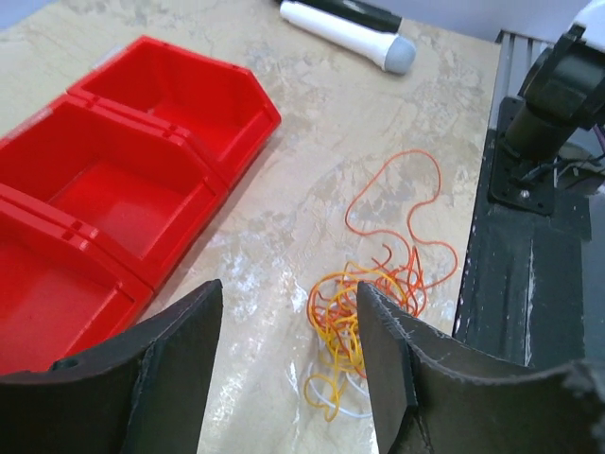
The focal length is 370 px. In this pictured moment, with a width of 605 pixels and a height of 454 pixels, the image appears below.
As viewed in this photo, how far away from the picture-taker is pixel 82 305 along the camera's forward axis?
1.053 feet

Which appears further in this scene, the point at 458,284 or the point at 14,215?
the point at 458,284

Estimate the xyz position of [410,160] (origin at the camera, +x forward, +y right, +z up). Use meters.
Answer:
(0.450, 0.125, 0.085)

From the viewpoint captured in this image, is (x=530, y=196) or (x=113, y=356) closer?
(x=113, y=356)

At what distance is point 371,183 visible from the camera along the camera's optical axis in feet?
1.39

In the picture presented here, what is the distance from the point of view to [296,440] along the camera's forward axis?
0.912ft

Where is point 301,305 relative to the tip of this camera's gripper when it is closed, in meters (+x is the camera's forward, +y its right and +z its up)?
(0.189, 0.001, -0.045)

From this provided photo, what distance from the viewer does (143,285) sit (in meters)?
0.30

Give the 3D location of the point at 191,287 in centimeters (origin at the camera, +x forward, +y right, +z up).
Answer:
(34.0, -10.8, -5.3)

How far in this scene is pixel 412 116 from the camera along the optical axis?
1.624 ft

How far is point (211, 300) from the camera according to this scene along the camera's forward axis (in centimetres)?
12.7

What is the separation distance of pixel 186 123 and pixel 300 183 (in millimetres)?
169

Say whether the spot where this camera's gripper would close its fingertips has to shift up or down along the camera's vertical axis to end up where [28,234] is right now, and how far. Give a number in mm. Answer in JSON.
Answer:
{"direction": "up", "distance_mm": 21}

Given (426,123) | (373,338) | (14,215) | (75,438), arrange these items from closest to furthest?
(75,438) → (373,338) → (14,215) → (426,123)

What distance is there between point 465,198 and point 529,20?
1.315 feet

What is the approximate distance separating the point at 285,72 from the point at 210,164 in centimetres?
24.8

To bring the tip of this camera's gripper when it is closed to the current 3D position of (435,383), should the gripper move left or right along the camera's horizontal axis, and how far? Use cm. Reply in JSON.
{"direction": "right", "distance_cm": 2.9}

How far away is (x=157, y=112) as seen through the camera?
0.46 meters

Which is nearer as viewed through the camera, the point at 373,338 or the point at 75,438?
the point at 75,438

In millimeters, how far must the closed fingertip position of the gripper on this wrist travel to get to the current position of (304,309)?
194

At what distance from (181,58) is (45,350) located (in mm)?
321

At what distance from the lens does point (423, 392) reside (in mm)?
67

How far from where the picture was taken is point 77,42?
1.763 feet

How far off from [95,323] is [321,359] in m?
0.18

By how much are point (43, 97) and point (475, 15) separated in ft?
2.20

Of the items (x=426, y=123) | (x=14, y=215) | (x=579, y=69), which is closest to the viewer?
(x=14, y=215)

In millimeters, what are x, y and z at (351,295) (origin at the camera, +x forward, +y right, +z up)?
(346, 40, -61)
